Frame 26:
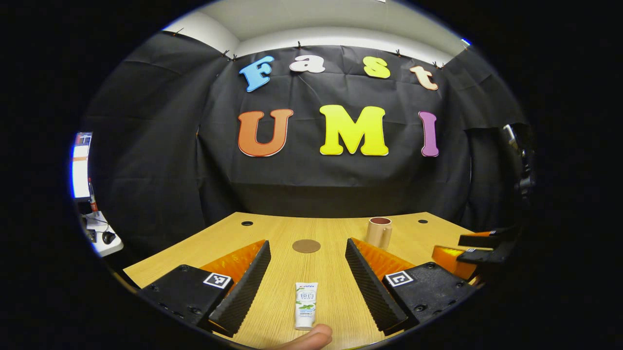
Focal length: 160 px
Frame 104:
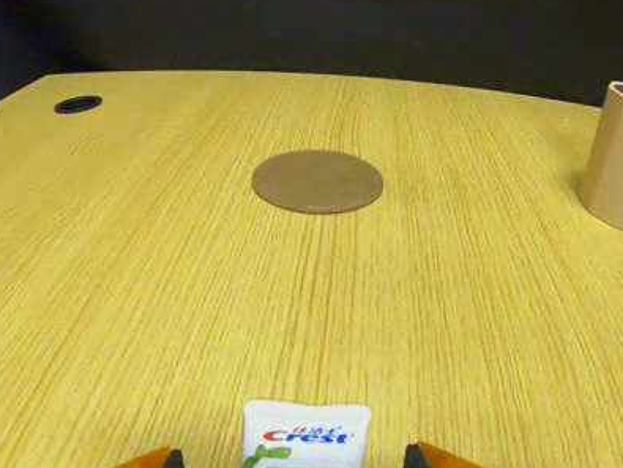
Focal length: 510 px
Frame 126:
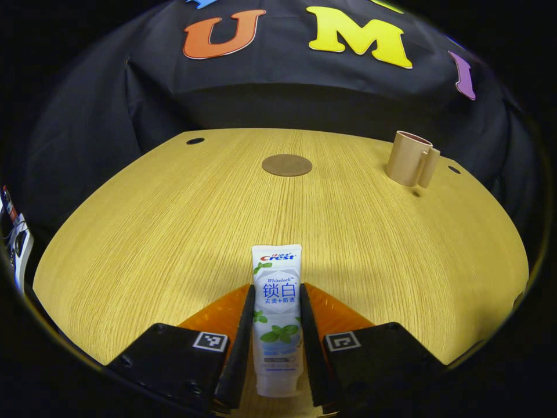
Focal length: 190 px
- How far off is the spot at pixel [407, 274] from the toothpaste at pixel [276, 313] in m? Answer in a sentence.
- That's roughly 0.159 metres.
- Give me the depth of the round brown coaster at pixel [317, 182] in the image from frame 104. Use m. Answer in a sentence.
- Its depth is about 0.364 metres.
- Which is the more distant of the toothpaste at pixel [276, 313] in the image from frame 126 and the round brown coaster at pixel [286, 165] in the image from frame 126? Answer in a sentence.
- The round brown coaster is the farther one.
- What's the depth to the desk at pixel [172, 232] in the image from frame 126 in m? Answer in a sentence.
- I'd say 0.206 metres.
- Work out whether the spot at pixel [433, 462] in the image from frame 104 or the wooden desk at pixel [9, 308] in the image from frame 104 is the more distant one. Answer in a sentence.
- I think the wooden desk at pixel [9, 308] in the image from frame 104.
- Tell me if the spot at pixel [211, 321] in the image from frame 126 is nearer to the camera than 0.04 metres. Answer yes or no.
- no
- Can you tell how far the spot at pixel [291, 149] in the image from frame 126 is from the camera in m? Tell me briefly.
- About 0.419 metres from the camera.
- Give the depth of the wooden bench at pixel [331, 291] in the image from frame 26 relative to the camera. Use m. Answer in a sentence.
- It's about 0.239 metres away.
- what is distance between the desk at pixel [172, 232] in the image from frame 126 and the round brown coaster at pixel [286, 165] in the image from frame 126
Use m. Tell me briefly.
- approx 0.247 metres
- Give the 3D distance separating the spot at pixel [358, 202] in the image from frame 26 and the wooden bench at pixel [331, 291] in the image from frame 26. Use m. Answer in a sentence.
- My estimate is 0.530 metres.
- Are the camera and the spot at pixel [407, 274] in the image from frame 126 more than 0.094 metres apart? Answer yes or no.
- yes
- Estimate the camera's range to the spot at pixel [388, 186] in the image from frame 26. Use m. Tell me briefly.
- Approximately 0.687 metres.
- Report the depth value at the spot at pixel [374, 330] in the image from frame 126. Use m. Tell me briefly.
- 0.061 metres, roughly.
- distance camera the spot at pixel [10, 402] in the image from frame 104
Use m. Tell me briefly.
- 0.183 metres.
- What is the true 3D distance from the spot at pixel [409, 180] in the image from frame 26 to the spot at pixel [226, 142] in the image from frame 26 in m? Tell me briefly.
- Looks like 0.971 metres.
